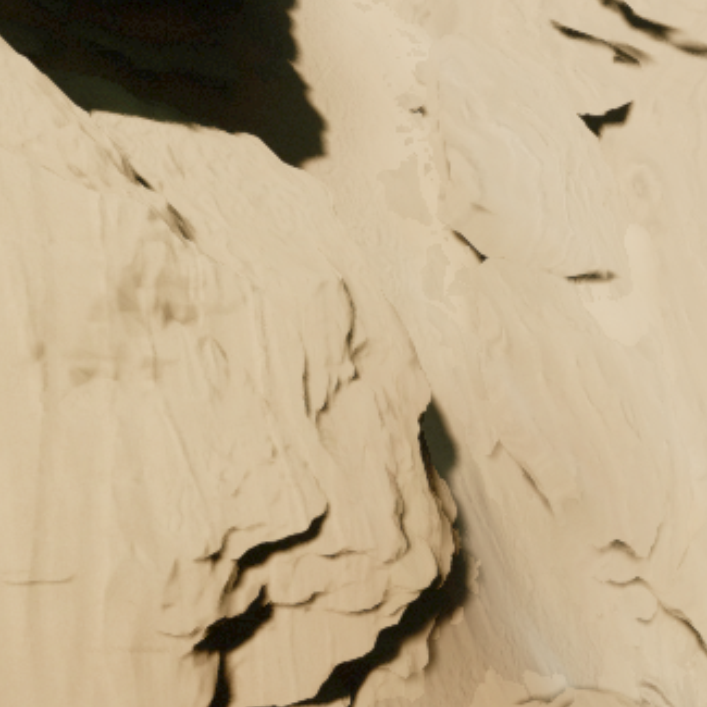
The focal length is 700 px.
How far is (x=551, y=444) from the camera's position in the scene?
1150 inches

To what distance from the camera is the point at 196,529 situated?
15.1 m

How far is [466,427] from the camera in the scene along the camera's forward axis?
30.0 metres

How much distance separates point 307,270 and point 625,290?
19.0 metres

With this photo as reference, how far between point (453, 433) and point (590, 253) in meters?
10.4

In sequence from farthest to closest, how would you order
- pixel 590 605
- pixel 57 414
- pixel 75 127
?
pixel 590 605 > pixel 75 127 > pixel 57 414

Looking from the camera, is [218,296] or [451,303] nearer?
[218,296]

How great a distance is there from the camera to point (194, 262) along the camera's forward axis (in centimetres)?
1673

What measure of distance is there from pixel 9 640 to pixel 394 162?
83.4 ft

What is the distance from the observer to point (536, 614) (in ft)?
95.5

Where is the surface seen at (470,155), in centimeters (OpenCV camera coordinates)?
(551, -923, 3111)

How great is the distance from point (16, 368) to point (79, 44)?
748 inches

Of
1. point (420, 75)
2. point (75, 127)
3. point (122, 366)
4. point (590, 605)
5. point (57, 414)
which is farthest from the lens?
point (420, 75)

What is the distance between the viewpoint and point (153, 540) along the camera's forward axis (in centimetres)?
1478

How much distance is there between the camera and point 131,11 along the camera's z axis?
95.2 ft

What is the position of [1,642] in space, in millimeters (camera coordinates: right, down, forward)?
(-5808, 4834, 14135)

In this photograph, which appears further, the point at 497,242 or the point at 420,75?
the point at 420,75

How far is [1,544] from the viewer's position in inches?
547

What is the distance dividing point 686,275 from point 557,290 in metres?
7.54

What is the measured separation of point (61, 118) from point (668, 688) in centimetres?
3345

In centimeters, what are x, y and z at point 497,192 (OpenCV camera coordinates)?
(658, -734, 3039)

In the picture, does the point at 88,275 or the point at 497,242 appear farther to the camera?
the point at 497,242
